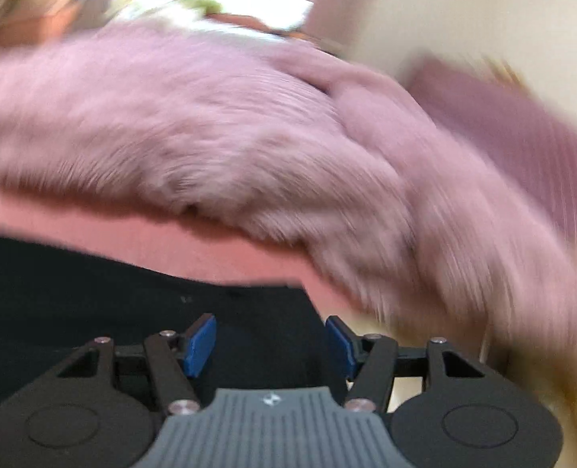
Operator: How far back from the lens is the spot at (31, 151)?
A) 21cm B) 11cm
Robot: A)
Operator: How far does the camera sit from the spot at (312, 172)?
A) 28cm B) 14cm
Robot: A)
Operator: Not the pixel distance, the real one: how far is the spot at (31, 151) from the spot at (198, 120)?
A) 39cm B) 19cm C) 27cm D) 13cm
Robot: B)
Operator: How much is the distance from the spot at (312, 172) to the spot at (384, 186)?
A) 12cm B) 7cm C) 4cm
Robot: B)
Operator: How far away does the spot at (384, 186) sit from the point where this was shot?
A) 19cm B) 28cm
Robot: B)
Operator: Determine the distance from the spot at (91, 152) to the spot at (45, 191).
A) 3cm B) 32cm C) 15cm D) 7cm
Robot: D)
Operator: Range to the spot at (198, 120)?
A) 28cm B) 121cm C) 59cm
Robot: A)
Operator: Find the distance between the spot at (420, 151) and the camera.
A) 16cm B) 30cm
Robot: B)
